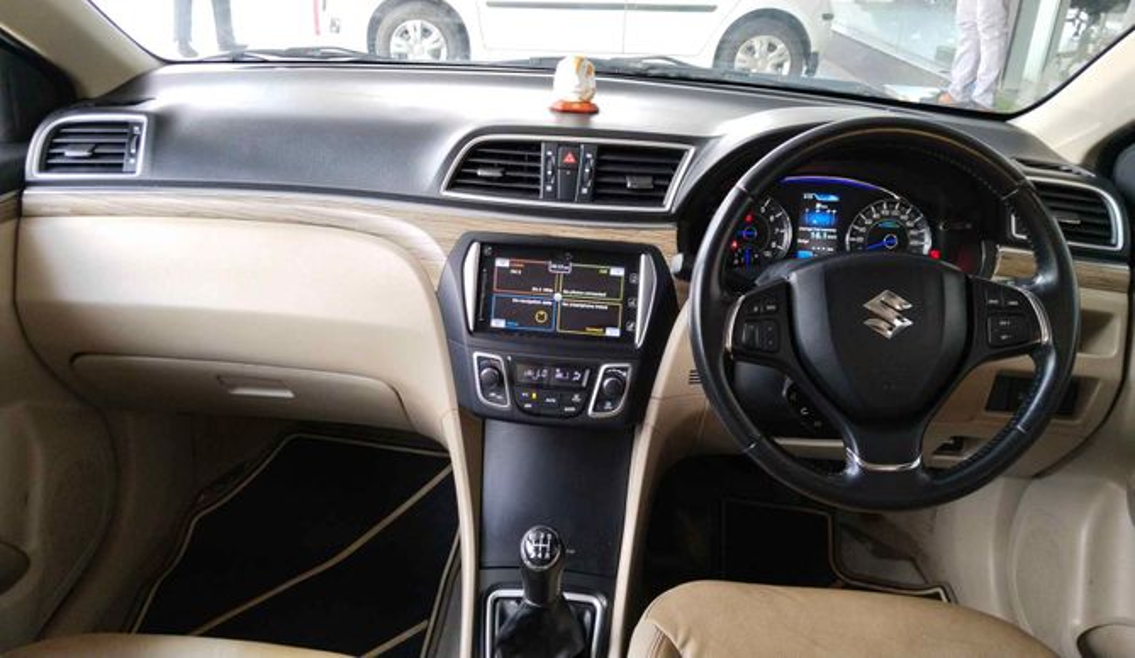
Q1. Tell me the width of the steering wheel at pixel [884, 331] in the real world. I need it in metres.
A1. 0.38

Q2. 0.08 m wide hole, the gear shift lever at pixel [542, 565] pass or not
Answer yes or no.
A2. yes

